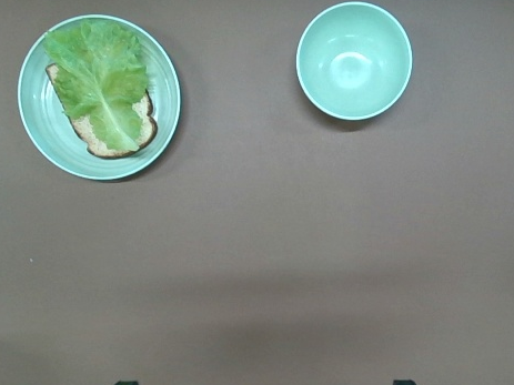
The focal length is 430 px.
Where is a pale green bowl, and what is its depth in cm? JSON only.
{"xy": [353, 56], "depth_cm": 53.7}
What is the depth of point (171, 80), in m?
0.54
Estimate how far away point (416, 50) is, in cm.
55.0
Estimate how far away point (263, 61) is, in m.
0.55
